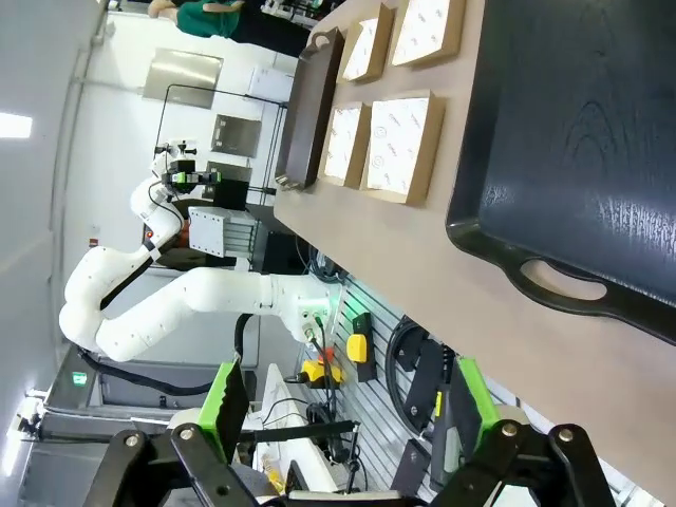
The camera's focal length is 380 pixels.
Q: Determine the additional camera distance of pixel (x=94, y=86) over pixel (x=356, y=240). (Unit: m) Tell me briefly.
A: About 2.50m further away.
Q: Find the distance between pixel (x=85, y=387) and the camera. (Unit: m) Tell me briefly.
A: Roughly 3.39m from the viewpoint.
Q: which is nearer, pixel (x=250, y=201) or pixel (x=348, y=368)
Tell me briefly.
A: Closer: pixel (x=348, y=368)
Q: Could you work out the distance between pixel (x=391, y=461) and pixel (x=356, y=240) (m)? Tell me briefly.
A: About 0.46m, straight-line.
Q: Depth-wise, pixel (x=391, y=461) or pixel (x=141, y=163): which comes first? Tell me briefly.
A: I'd say pixel (x=391, y=461).
